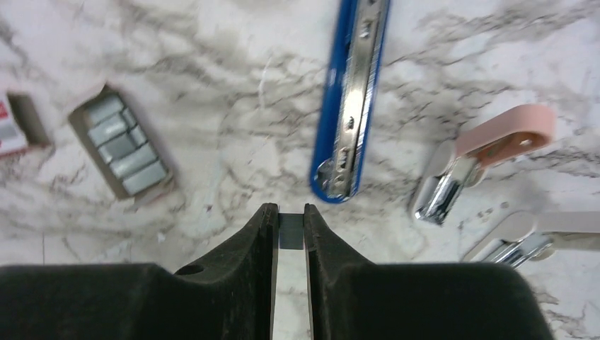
Along the camera's viewing axis, the stapler at (517, 132) is 16.0 cm out.
In the photo, the stapler at (517, 132) is found to the right of the gripper.
